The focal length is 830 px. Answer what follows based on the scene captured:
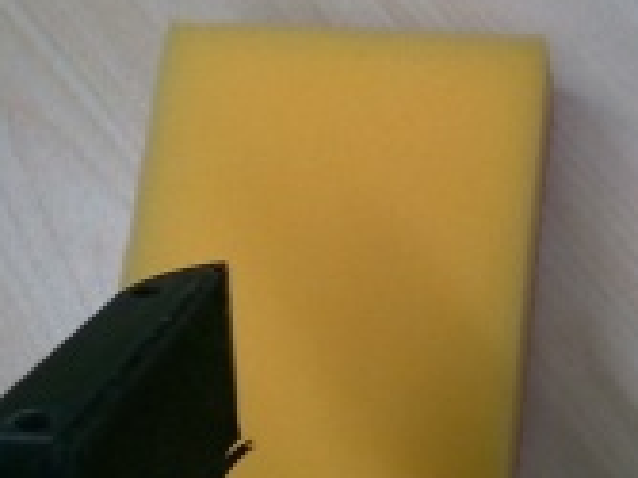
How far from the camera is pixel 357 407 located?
0.14 m

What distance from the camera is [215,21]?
0.619 feet

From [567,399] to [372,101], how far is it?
66 millimetres

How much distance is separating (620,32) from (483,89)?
42 millimetres

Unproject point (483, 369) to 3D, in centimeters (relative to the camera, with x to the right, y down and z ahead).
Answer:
(2.7, 2.1, 13.1)

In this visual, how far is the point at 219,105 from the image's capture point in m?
0.15

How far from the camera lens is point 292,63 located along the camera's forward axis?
150mm

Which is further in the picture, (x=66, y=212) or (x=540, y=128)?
(x=66, y=212)

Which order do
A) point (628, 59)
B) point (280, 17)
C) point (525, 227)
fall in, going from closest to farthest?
1. point (525, 227)
2. point (628, 59)
3. point (280, 17)

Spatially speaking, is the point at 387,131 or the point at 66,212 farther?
the point at 66,212

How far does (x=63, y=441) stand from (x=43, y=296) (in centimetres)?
12.8

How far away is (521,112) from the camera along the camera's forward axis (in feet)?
0.45

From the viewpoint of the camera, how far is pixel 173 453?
82 mm

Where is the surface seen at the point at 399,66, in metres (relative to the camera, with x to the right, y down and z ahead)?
(0.014, -0.030, 0.144)

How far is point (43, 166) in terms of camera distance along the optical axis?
7.68 inches

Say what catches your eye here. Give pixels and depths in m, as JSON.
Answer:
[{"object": "sponge", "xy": [353, 307], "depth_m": 0.139}]

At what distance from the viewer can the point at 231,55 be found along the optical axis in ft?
0.50

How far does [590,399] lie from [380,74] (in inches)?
2.82
